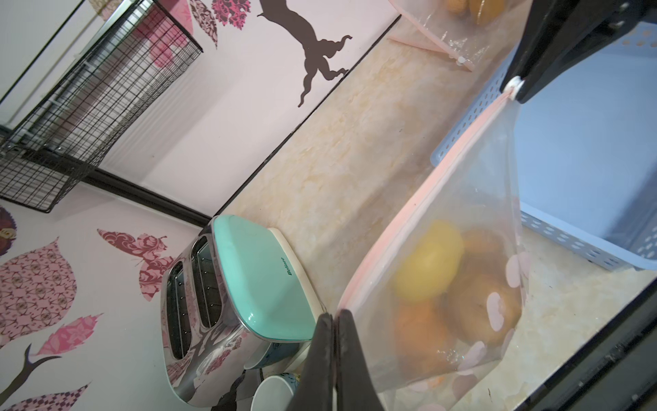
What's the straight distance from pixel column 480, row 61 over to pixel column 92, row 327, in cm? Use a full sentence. A straight line from pixel column 480, row 61 to pixel column 92, row 327 would be 83.7 cm long.
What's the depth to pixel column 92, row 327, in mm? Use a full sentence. The estimated depth of pixel column 92, row 327 from the camera is 353 mm.
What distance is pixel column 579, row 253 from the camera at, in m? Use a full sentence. In this image, the depth of pixel column 579, row 253 is roughly 0.300 m.
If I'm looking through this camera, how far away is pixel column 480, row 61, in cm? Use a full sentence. The distance from the camera to pixel column 480, row 61 is 49.1 cm.
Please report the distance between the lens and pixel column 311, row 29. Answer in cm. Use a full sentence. Pixel column 311, row 29 lies at roughly 63.5 cm from the camera.
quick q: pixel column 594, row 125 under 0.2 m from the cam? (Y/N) N.
